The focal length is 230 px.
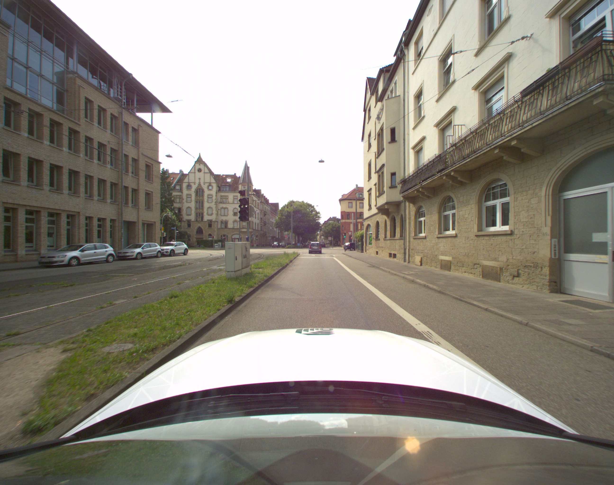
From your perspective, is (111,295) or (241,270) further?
(241,270)

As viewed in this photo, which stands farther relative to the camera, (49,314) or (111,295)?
(111,295)

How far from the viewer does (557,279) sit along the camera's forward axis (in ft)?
21.1

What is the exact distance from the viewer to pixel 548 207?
6495 mm

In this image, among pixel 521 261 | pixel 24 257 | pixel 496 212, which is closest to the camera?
pixel 521 261

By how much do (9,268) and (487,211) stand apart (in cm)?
2402

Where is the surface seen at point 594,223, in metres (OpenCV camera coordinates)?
(6.87, -0.41, 5.58)

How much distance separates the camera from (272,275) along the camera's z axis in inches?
406

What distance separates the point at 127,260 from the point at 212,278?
15.0 metres

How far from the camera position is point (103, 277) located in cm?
966

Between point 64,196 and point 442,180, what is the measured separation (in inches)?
1038

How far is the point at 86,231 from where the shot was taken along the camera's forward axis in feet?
65.8

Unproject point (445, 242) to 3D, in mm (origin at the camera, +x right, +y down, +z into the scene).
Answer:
(6774, 50, 11621)

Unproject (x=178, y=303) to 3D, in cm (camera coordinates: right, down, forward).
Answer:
(-309, 142, 532)

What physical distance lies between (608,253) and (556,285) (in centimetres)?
146

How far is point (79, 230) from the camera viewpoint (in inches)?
745

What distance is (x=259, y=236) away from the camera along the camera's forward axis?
77.3 metres

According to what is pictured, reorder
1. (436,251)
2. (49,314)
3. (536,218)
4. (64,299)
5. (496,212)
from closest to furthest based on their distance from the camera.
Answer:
(49,314) → (64,299) → (536,218) → (496,212) → (436,251)

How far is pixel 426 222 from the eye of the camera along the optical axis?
44.5 ft

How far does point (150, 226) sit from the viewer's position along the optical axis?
2755 cm

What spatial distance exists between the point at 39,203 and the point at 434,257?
26343 millimetres

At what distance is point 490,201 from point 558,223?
287 centimetres

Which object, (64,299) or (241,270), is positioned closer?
(64,299)
